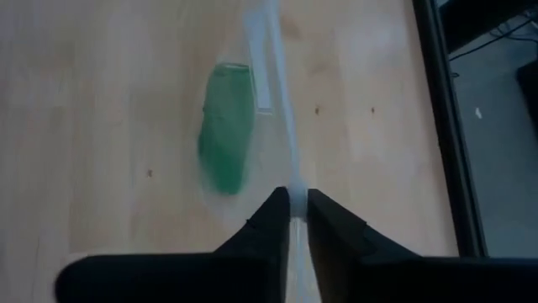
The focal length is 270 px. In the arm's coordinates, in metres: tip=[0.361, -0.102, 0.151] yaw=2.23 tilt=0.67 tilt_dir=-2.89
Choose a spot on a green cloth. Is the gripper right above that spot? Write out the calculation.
Green cloth: at (229, 105)
Spot straight below the gripper: (233, 211)
Gap right in the picture ≈ -0.010 m
Gap up in the picture ≈ 0.096 m
Picture right, in the arm's axes = (cos(yaw), sin(yaw)) = (cos(2.23), sin(2.23)) = (-0.612, 0.790)
Picture up, in the arm's axes = (-sin(yaw), cos(yaw)) = (-0.790, -0.612)
Move = gap right × picture right + gap up × picture up = -0.010 × (-0.612, 0.790) + 0.096 × (-0.790, -0.612) = (-0.070, -0.067) m
Goal = tip + move = (0.361, -0.102) + (-0.070, -0.067) = (0.291, -0.169) m
Distance to move = √((-0.070)² + (-0.067)²) = 0.097 m
Lined up (within 0.02 m)? 0.097 ≥ 0.02, so no
